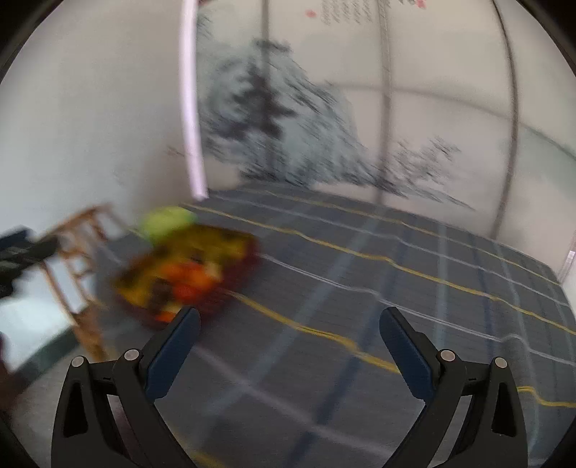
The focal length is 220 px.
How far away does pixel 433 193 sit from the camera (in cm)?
66.5

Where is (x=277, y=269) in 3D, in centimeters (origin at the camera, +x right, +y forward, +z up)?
(-1.9, 40.3, -4.8)

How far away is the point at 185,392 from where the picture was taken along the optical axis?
0.193m

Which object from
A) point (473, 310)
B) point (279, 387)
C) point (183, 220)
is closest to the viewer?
point (279, 387)

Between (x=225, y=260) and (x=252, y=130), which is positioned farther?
(x=252, y=130)

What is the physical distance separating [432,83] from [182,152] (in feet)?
4.275

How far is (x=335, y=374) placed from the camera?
0.222m

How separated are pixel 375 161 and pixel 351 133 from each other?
0.463ft

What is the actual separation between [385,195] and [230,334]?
2.467 feet

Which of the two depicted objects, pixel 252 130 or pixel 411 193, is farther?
pixel 252 130

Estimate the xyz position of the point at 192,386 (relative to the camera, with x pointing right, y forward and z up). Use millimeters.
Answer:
(-112, 202, -167)

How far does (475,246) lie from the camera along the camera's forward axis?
1.498 feet

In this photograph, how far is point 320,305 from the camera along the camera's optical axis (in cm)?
32.4

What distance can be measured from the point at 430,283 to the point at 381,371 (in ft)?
0.717

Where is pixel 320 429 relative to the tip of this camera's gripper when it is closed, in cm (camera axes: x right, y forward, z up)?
(3.1, 3.4, -15.2)

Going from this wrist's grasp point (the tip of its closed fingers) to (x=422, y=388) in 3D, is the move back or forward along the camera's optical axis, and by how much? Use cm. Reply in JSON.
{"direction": "back", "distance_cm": 7.3}

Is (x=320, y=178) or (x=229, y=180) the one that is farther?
(x=229, y=180)

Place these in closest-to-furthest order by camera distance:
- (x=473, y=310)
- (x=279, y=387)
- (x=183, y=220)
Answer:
(x=279, y=387), (x=473, y=310), (x=183, y=220)

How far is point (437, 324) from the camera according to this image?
0.267 metres

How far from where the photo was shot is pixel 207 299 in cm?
28.3

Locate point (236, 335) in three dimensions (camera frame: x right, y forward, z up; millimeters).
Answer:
(-70, 276, -125)

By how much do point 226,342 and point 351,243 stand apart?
0.340 metres

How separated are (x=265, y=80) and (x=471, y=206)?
0.967m

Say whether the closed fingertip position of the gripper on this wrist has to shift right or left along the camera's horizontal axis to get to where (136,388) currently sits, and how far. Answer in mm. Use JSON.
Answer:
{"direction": "left", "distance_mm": 48}

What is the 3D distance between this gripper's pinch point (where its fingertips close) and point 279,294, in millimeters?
223

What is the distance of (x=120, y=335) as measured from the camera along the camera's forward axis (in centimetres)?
24.6

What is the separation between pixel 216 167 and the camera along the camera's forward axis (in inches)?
45.04
